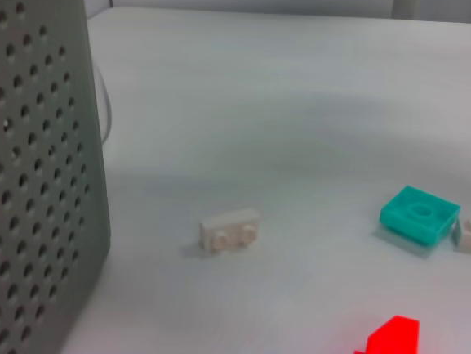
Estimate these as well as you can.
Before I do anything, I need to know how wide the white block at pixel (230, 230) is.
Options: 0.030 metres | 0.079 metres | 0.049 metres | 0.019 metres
0.019 metres
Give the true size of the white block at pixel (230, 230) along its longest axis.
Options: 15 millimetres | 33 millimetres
33 millimetres
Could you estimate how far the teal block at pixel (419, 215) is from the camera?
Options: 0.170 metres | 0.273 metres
0.273 metres
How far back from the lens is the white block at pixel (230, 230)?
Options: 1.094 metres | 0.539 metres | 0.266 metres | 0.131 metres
0.266 metres
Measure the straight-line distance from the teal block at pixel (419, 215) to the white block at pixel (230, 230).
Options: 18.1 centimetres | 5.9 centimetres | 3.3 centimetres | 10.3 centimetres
10.3 centimetres
